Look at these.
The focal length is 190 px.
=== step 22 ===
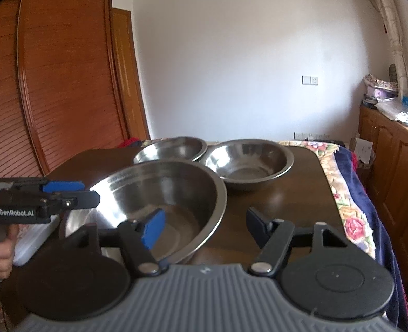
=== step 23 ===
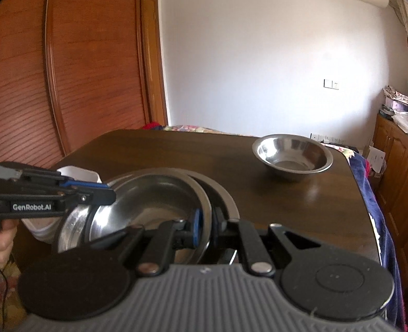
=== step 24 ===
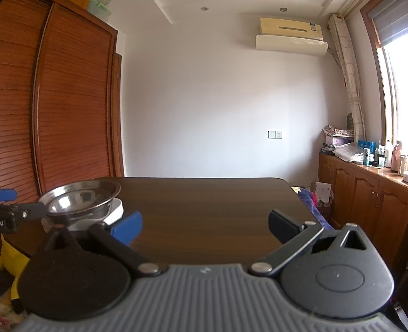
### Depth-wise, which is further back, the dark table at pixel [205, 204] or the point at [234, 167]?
The point at [234, 167] is further away.

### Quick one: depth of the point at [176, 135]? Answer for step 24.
Estimated at 226.3 cm.

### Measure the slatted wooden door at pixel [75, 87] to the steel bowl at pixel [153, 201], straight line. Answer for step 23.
97.5 cm

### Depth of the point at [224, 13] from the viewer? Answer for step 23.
Close to 153.1 cm.

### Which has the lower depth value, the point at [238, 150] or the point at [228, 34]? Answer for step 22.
The closer one is the point at [238, 150].

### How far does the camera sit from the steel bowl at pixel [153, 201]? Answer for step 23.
The depth is 16.8 cm.

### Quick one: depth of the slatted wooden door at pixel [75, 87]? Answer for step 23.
About 76.5 cm.

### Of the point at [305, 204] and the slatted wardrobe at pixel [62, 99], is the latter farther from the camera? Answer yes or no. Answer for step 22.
yes

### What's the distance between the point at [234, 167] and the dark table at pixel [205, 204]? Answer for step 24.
Approximately 182.4 cm.

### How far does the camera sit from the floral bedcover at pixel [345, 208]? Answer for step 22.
Approximately 57.5 cm.

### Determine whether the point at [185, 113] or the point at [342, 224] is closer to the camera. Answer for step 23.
That's the point at [342, 224].

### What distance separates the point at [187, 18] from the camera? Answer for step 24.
I'd estimate 193.5 cm.

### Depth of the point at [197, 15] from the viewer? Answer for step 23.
164.4 cm.

